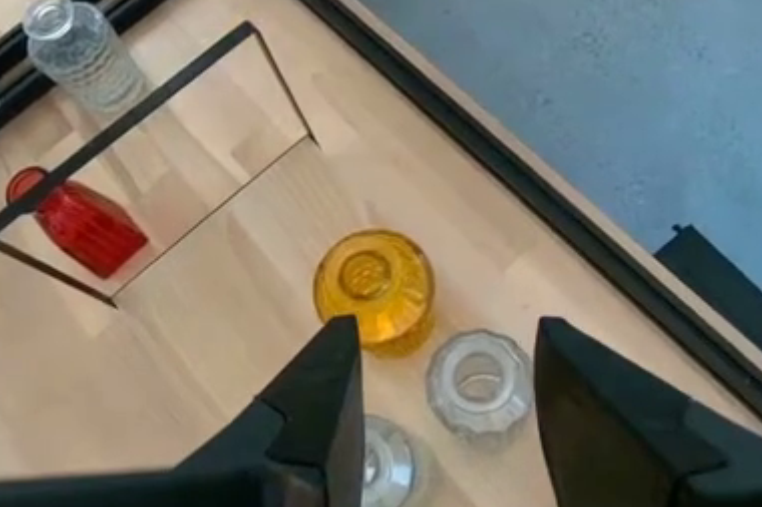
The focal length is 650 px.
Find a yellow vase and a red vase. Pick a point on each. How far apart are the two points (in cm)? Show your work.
Yellow vase: pixel (375, 281), depth ≈ 36.8 cm
Red vase: pixel (95, 233), depth ≈ 51.7 cm
Offset across the image ≈ 23.0 cm
Depth offset = 51.7 - 36.8 = 14.9 cm
Distance = sqrt(offset across the image^2 + depth offset^2) = sqrt(23.0^2 + 14.9^2) = 27.4 cm
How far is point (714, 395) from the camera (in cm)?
44.4
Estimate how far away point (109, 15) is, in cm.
64.2
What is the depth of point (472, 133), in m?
0.536
